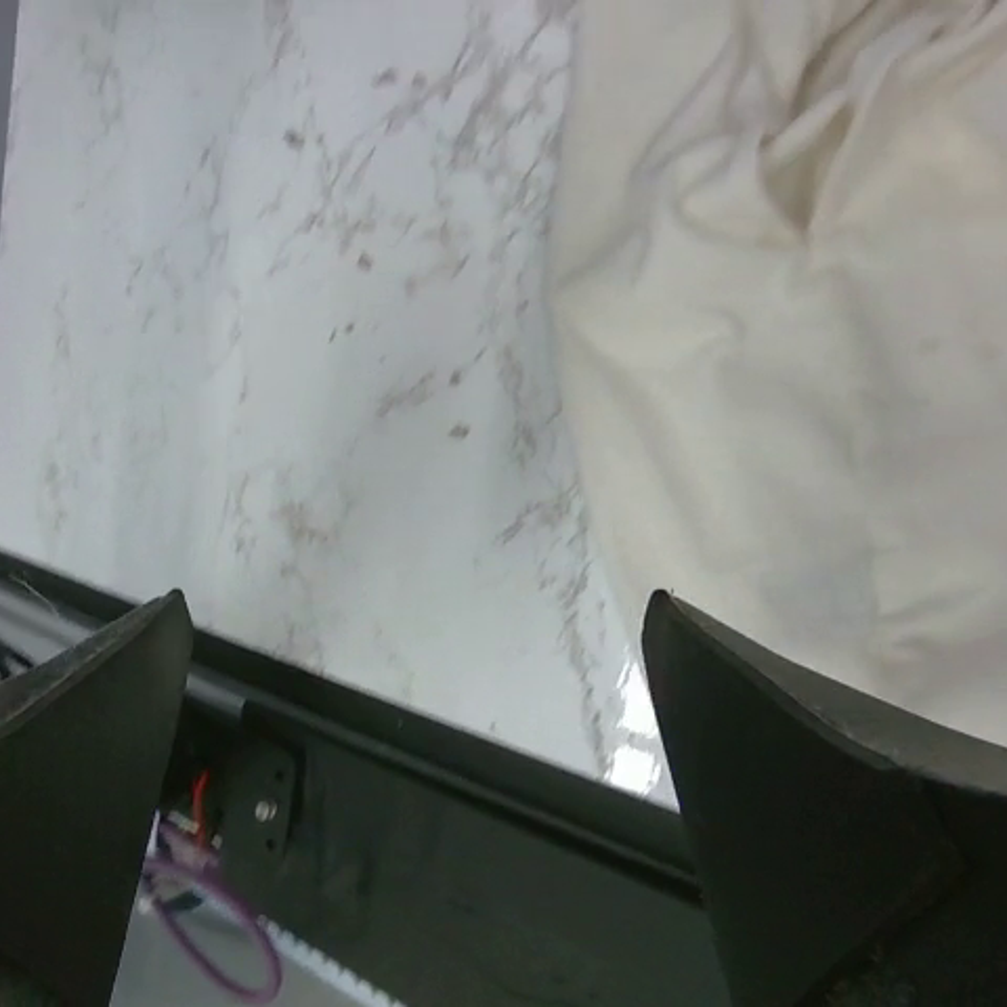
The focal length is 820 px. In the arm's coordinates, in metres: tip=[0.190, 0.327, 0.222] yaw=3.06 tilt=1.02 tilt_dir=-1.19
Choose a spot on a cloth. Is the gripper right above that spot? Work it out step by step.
Cloth: at (827, 252)
Where the gripper would land: (733, 556)
Gap right in the image ≈ 0.036 m
Gap up in the image ≈ 0.113 m
Image right, in the arm's axes = (cos(yaw), sin(yaw)) = (cos(3.06), sin(3.06)) = (-0.997, 0.082)
Image up, in the arm's axes = (-sin(yaw), cos(yaw)) = (-0.082, -0.997)
Move = gap right × image right + gap up × image up = 0.036 × (-0.997, 0.082) + 0.113 × (-0.082, -0.997) = (-0.045, -0.110) m
Target = tip + move = (0.190, 0.327) + (-0.045, -0.110) = (0.145, 0.217) m
Length of the move = √((-0.045)² + (-0.110)²) = 0.119 m
Lined up (within 0.02 m)? 0.119 ≥ 0.02, so no
